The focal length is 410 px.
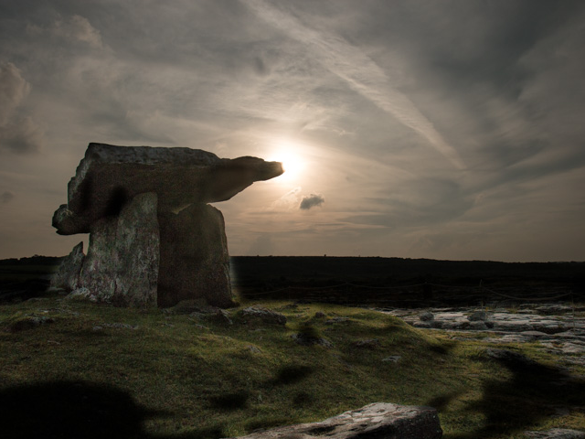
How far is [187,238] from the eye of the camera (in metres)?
18.1

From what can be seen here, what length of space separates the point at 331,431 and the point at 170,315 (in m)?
9.64

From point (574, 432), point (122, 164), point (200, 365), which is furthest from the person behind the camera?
point (122, 164)

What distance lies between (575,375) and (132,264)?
554 inches

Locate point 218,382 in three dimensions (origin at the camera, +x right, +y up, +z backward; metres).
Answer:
(-1.53, -3.34, -8.45)

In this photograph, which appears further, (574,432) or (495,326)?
(495,326)

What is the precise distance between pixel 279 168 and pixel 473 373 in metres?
11.2

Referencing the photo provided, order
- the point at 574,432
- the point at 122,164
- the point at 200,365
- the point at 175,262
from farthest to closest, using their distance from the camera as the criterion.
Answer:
the point at 175,262, the point at 122,164, the point at 200,365, the point at 574,432

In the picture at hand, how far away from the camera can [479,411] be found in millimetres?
8456

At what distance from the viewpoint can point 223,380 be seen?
28.1 ft

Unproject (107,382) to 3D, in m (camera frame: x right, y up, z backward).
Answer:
(-3.49, -3.07, -7.71)

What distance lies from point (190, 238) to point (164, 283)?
7.24 ft

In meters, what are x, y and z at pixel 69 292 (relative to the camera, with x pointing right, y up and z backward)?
(-9.70, -3.15, -17.73)

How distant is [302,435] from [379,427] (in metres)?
0.91

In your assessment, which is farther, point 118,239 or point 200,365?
point 118,239

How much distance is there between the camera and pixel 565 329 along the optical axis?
17466mm

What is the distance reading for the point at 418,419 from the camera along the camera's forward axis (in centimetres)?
517

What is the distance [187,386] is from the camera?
8.12 meters

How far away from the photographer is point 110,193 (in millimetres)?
16156

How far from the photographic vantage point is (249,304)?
64.3 feet

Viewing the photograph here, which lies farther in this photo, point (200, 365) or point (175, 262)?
point (175, 262)

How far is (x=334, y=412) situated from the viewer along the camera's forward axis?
7.70m

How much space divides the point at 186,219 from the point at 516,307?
20918 mm
